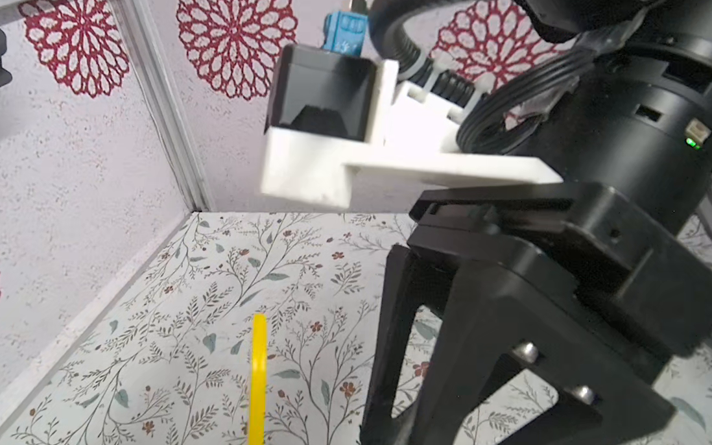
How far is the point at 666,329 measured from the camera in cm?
13.2

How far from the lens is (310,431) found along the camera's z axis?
0.411 meters

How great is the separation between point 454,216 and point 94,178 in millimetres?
627

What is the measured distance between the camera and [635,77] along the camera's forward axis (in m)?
0.154

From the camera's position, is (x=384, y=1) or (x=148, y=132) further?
(x=148, y=132)

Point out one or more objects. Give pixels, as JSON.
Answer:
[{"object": "yellow tag", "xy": [258, 377]}]

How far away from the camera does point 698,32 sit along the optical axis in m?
0.149

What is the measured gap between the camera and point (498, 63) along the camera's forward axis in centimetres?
60.9

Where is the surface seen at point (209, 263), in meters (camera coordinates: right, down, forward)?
(-0.232, 0.059, 0.648)

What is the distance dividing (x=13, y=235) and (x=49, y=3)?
31.0cm

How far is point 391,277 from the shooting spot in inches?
7.61

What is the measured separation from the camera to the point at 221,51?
26.62 inches

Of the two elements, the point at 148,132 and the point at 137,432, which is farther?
the point at 148,132

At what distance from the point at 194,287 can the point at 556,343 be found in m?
0.554

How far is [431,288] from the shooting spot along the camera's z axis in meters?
0.190

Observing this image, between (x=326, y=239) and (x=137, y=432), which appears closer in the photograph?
(x=137, y=432)

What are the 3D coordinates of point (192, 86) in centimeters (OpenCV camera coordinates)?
(-28.7, -22.3, 72.0)

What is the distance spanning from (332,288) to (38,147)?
440mm
